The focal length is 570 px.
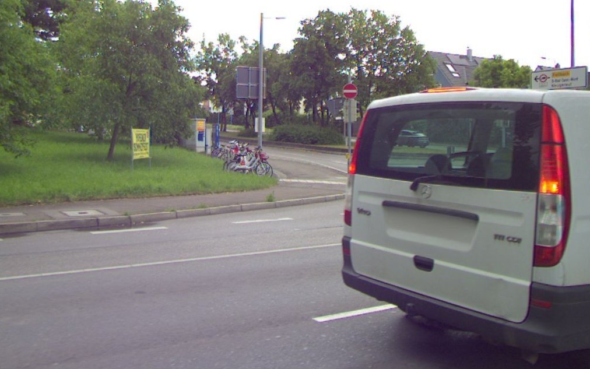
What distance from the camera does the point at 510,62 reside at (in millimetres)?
70394

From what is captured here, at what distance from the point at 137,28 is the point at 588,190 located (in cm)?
2151

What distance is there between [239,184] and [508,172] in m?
14.3

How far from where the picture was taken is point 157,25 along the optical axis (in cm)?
2303

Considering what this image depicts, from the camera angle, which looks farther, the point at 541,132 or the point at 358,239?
the point at 358,239

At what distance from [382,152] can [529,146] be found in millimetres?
1036

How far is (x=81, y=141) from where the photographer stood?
2950 centimetres

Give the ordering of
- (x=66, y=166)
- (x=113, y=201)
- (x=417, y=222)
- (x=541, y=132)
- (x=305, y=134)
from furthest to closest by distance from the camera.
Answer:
1. (x=305, y=134)
2. (x=66, y=166)
3. (x=113, y=201)
4. (x=417, y=222)
5. (x=541, y=132)

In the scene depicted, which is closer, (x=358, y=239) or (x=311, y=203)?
(x=358, y=239)

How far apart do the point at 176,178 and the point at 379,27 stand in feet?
127

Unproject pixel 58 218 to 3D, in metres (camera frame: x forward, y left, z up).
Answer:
(10.43, 4.46, -0.63)

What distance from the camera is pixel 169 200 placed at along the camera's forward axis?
1296 centimetres

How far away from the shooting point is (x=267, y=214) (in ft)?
40.4

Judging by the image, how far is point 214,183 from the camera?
16.7 m

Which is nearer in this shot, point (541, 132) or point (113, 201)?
point (541, 132)

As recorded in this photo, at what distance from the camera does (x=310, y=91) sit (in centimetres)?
5134

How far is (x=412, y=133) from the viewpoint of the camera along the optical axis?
411cm

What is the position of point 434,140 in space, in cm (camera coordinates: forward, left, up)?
(408, -94, 29)

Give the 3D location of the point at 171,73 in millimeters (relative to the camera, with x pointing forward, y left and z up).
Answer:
(24873, 5529, 4758)

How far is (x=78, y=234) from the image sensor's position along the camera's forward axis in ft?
30.5

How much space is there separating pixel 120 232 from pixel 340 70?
44.2 m

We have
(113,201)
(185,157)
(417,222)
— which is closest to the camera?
(417,222)

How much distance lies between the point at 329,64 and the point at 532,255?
47423mm
